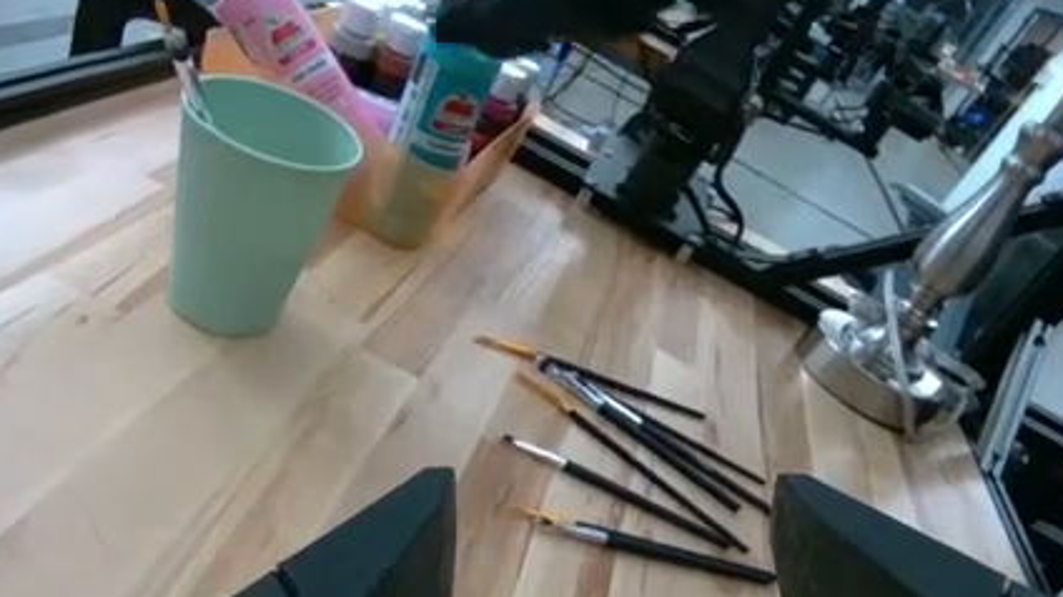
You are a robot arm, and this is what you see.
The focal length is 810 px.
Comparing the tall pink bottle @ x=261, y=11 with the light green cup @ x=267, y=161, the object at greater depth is the tall pink bottle.
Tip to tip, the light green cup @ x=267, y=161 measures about 4.8 inches.
